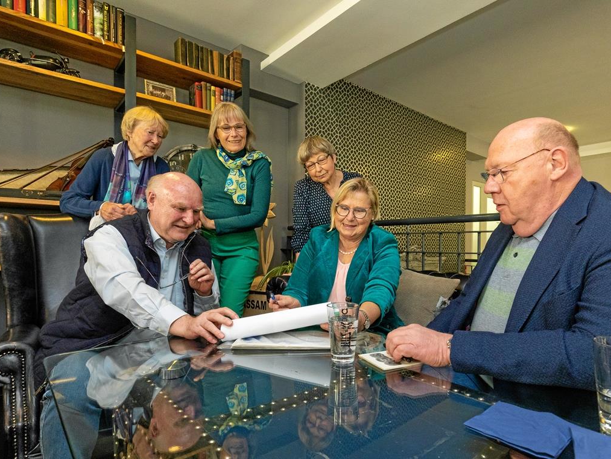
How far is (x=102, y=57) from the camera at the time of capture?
116 inches

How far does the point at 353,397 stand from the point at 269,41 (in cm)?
390

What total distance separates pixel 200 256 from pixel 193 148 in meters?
2.11

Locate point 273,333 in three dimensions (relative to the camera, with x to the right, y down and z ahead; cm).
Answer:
(-10, 34, 121)

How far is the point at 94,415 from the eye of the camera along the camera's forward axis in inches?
27.5

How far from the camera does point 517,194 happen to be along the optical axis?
39.5 inches

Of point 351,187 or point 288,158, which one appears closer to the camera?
point 351,187

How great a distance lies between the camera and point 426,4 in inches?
112

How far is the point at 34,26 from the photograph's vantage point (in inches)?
99.8

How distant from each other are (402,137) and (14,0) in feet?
15.8

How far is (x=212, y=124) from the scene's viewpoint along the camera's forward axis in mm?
2154

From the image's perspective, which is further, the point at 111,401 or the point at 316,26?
the point at 316,26

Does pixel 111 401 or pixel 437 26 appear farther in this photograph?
pixel 437 26

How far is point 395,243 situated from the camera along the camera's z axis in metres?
1.68

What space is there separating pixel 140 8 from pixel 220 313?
10.7ft

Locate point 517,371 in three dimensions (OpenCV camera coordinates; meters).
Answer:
(0.44, 0.30, 0.76)

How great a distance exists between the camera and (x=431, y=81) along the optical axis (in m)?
4.91

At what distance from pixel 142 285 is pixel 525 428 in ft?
3.64

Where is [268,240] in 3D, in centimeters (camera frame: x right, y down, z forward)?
(-40, 11, 395)

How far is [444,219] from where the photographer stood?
2387mm

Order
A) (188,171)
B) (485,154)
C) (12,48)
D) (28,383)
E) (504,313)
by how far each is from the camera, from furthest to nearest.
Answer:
(485,154)
(12,48)
(188,171)
(28,383)
(504,313)

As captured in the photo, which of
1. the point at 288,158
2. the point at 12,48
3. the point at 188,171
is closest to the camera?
the point at 188,171

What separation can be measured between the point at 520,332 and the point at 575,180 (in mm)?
452
